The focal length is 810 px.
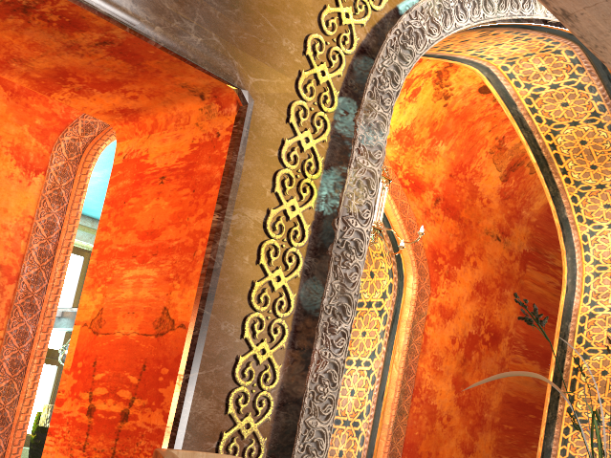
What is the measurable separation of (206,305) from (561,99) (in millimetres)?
3986

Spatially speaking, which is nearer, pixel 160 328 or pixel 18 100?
pixel 160 328

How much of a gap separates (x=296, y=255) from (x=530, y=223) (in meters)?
7.07

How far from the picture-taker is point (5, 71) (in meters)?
4.35

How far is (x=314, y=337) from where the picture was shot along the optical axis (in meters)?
4.05

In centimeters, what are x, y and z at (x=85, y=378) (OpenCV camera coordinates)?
(-104, 74, 426)

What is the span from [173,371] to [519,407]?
7.49 metres

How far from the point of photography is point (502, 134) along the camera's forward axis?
373 inches

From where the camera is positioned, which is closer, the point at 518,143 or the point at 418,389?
the point at 418,389

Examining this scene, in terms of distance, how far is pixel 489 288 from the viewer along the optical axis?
992 cm

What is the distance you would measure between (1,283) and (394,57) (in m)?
3.53

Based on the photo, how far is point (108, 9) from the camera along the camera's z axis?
140 inches

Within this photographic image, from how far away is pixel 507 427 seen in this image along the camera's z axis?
32.8 ft

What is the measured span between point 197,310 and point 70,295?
1196cm

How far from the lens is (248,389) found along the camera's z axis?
378 cm

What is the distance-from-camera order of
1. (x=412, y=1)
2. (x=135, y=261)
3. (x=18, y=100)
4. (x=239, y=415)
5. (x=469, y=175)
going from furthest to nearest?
1. (x=469, y=175)
2. (x=18, y=100)
3. (x=412, y=1)
4. (x=135, y=261)
5. (x=239, y=415)

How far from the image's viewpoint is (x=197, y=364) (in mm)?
3653

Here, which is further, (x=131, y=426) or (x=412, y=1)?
(x=412, y=1)

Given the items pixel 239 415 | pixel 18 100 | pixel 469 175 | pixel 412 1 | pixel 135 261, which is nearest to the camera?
pixel 239 415

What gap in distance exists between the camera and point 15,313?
6475 mm

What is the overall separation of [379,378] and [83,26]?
601 cm

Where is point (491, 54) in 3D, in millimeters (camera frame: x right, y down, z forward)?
(1382, -1342, 6306)

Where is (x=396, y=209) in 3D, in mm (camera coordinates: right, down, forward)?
(946, -213, 8869)
